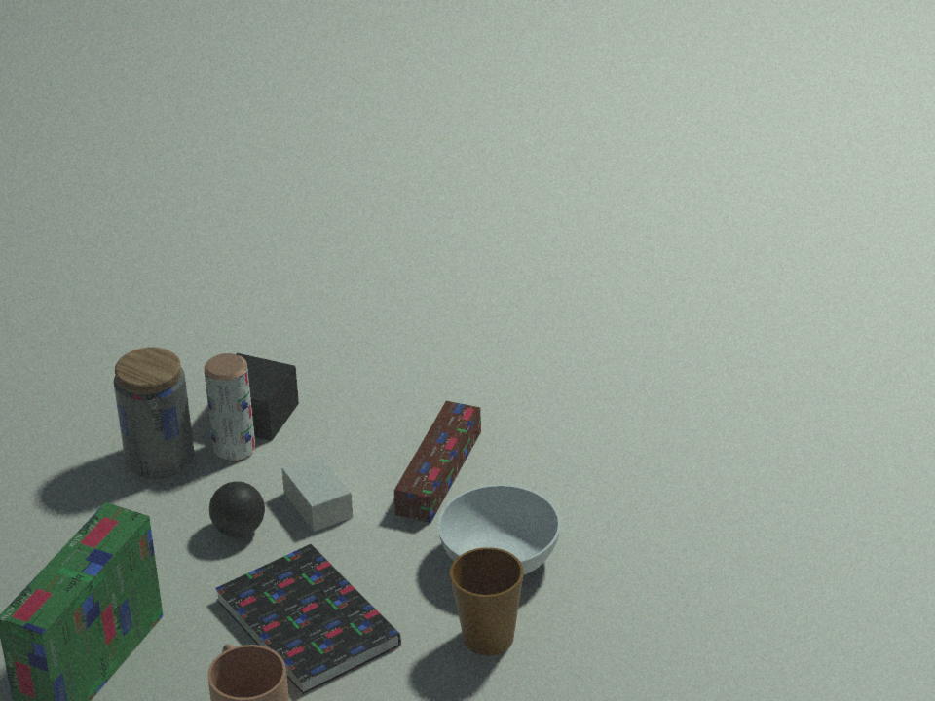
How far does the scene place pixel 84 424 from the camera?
118.26 inches

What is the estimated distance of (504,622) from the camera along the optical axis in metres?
2.615

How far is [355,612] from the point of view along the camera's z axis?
2682mm

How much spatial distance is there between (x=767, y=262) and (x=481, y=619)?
874mm

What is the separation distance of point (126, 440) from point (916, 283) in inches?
43.25

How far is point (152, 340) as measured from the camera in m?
3.148

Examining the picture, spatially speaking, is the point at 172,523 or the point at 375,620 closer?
the point at 375,620

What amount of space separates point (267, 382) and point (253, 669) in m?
0.516

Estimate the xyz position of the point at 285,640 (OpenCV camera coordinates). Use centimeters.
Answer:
(-20.5, 32.6, 264.9)

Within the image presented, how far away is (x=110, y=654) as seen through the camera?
2620mm

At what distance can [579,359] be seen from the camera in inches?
121.59

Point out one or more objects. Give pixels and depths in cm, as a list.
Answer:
- can [230, 406]: 288.2 cm
- mug [247, 675]: 255.3 cm

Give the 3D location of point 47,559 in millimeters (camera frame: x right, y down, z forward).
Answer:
(-500, 248, 2797)

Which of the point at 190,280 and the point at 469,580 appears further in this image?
the point at 190,280

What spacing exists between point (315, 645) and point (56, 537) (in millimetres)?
389

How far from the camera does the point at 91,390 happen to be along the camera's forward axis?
3.061m

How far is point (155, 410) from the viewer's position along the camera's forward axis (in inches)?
111.98

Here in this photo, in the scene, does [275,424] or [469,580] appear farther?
[275,424]
